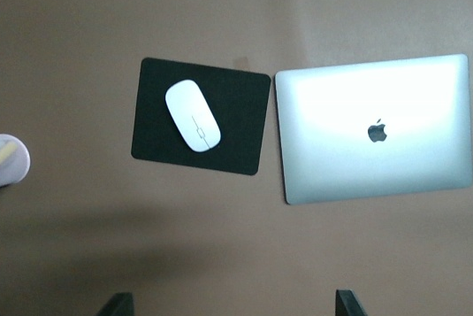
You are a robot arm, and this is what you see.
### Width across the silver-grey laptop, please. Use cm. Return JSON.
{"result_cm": 20.8}

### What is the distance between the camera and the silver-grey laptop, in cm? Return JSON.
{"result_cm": 54.1}

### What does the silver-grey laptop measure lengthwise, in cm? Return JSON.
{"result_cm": 30.3}

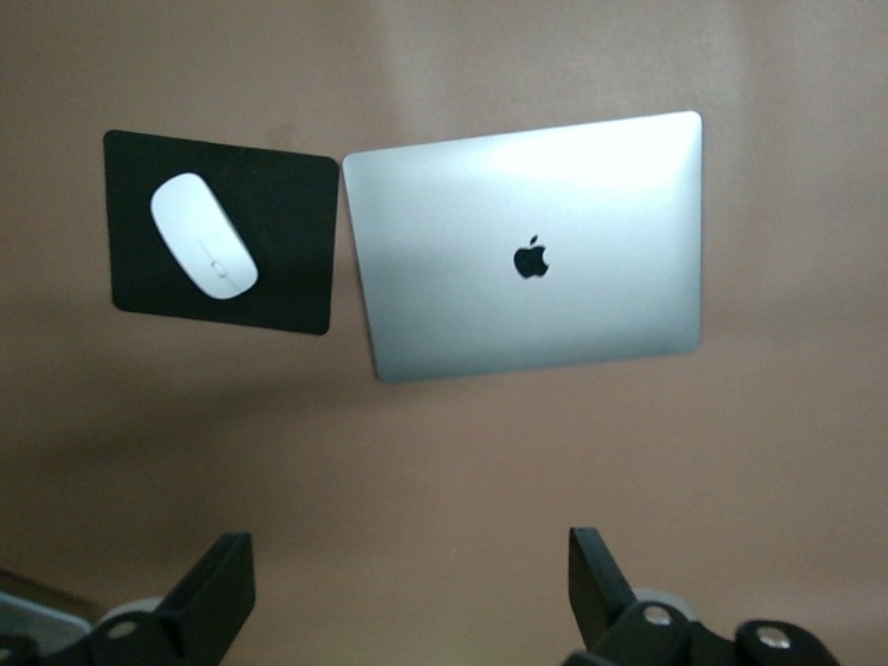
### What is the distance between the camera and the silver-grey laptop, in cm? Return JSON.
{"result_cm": 47.7}

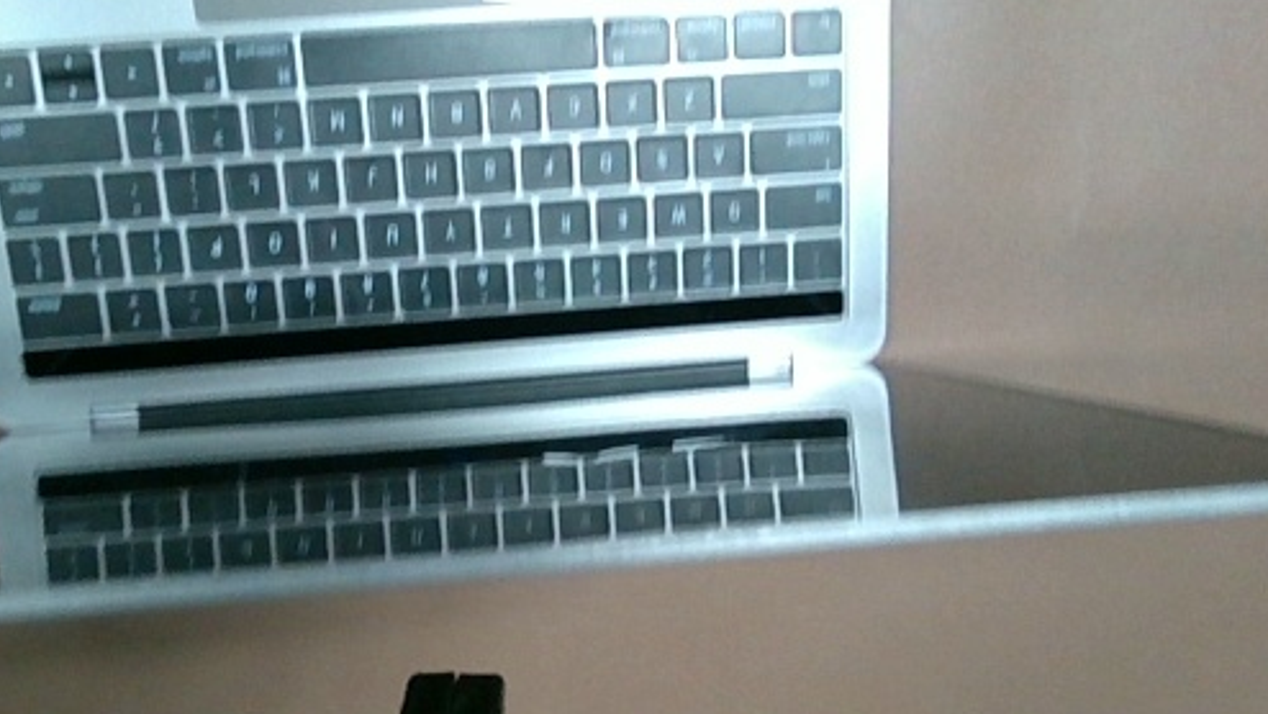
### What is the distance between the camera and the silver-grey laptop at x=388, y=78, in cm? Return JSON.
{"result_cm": 31.2}

